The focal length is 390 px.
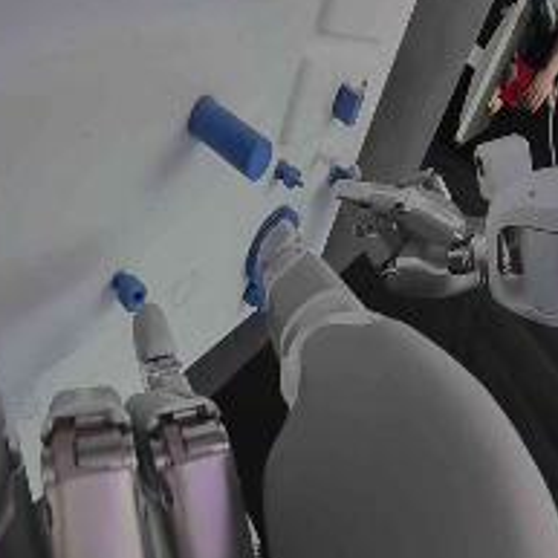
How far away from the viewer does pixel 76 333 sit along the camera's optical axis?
168mm

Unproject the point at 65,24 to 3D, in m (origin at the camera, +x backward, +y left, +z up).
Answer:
(-0.105, 0.067, 0.067)

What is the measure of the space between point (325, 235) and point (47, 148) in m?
0.370

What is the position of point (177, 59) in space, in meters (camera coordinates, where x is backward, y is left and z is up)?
(-0.152, 0.041, 0.074)

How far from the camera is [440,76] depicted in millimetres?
550

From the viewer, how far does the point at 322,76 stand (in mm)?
258

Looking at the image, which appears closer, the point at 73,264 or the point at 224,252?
the point at 73,264

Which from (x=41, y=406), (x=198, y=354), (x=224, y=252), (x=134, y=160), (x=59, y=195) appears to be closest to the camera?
(x=59, y=195)

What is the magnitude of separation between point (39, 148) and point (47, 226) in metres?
0.026

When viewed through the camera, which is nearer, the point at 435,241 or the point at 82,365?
the point at 82,365

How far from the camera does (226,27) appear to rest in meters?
0.170

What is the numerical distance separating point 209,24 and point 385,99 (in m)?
0.302

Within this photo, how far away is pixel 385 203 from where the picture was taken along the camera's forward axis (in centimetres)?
36.2

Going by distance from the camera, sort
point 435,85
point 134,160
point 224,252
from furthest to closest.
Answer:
point 435,85 > point 224,252 > point 134,160

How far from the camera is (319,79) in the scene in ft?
0.843

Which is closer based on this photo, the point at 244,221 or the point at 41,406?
the point at 41,406

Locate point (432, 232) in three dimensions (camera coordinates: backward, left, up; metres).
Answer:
(-0.369, -0.151, 0.039)

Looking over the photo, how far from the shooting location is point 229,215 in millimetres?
257

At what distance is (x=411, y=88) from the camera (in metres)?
0.465

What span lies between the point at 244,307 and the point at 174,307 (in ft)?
0.371

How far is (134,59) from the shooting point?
13.4cm

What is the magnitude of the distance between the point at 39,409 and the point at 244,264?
0.182 metres

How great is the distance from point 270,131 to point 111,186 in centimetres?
12.8
